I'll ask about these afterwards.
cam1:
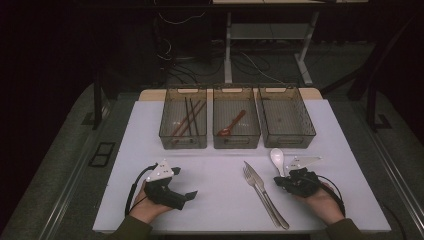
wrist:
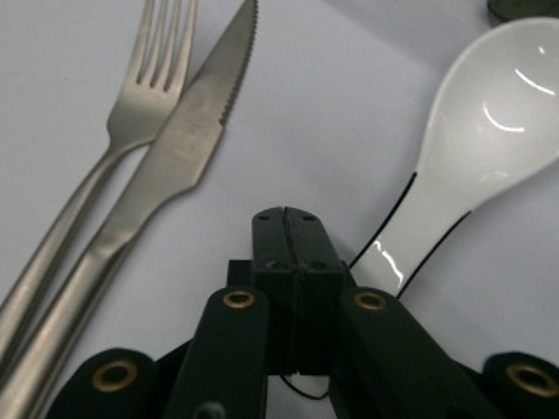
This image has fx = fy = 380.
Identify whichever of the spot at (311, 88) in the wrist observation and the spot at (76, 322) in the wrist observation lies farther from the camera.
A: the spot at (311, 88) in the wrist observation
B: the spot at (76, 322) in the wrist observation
A
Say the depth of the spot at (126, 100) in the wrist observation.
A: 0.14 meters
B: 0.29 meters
A
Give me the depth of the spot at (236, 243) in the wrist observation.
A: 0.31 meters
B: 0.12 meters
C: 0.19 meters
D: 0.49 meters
B
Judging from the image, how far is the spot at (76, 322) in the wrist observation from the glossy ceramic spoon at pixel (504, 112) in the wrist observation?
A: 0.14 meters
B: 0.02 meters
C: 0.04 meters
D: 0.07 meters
A
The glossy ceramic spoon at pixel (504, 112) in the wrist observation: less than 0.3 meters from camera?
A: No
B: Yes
B
